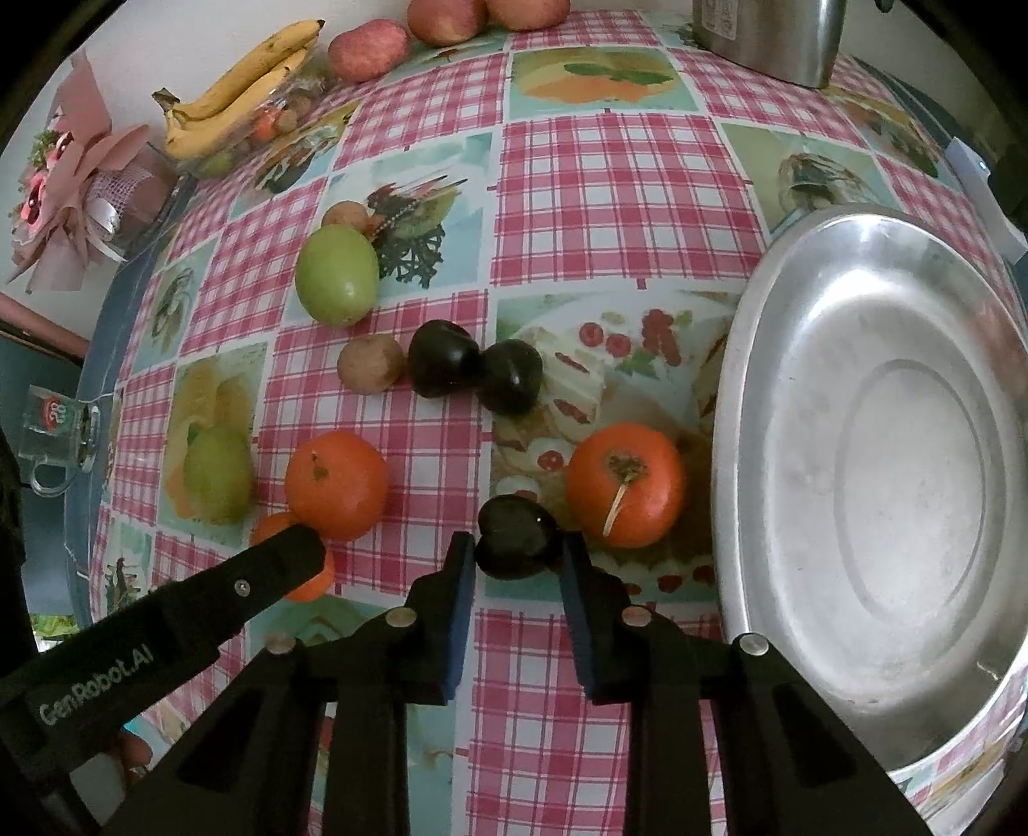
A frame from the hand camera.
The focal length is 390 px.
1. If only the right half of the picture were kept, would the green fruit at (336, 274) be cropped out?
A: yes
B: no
A
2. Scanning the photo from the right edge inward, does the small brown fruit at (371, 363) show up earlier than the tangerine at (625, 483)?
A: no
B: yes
A
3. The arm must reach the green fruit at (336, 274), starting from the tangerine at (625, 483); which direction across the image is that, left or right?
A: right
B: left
B
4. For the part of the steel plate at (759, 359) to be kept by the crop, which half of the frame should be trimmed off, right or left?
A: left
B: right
A
